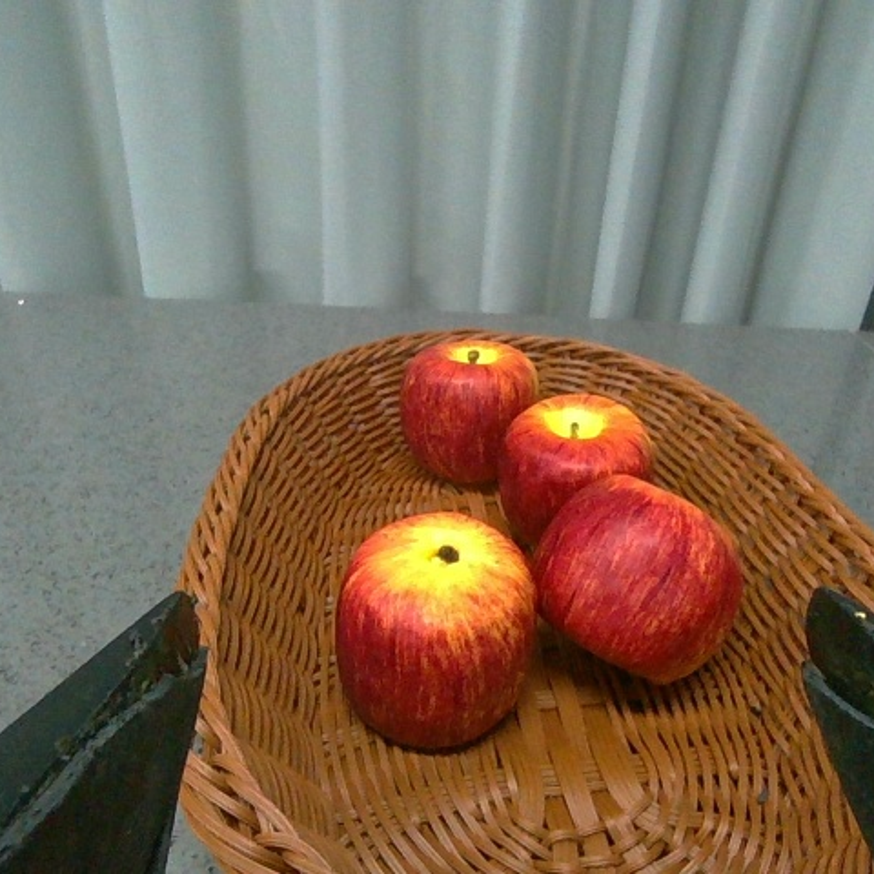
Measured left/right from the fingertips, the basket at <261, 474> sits 7.7 centimetres to the left.
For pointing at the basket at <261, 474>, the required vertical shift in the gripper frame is down.
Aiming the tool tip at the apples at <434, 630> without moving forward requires 0.7 centimetres to the left and 8.9 centimetres down.
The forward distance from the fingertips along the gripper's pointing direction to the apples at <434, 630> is 8.1 centimetres.
